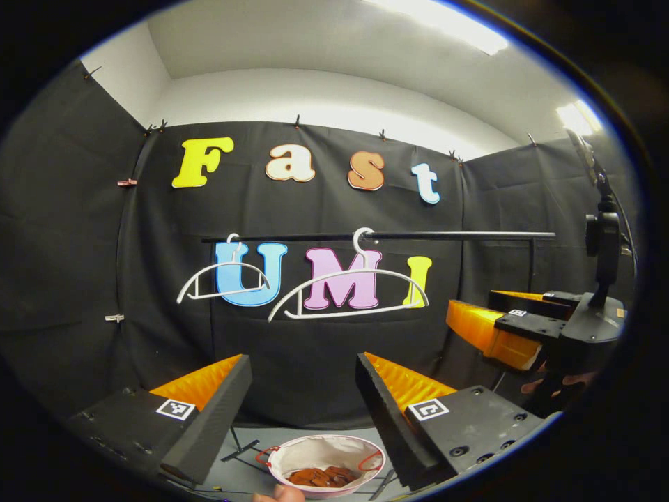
* **lens-to-pixel (209, 97) distance:** 0.936 m
* **pixel (341, 252) → pixel (350, 106) length:** 1.147 m
* **more distant: pixel (483, 253) or pixel (182, 271):** pixel (483, 253)
* **pixel (341, 252) z-depth:** 1.037 m
* **pixel (350, 106) depth from viewpoint:** 1.220 m
* **real distance pixel (182, 271) to pixel (345, 283):** 0.761 m
* **camera range to pixel (221, 191):** 0.908 m
* **pixel (345, 283) range from camera:** 1.026 m
